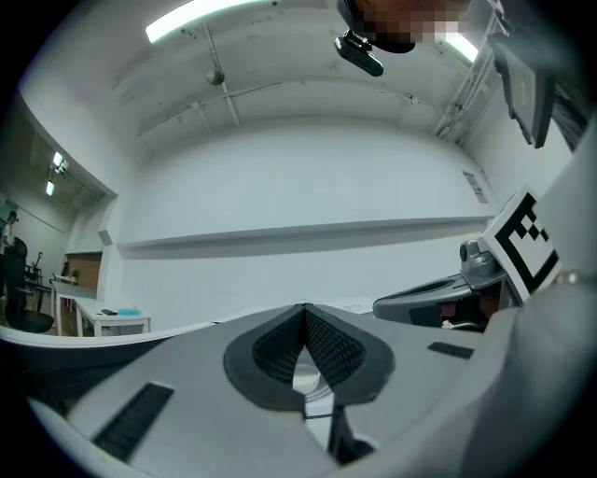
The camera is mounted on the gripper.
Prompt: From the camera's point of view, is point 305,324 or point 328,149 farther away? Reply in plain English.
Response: Point 328,149, by depth.

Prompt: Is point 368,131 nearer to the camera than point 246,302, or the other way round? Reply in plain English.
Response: Point 246,302 is closest.

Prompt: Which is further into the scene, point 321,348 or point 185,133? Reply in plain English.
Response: Looks like point 185,133.

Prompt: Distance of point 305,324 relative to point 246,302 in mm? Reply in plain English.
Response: That's roughly 957 mm.

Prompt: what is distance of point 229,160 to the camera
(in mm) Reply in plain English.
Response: 1173 mm, roughly.

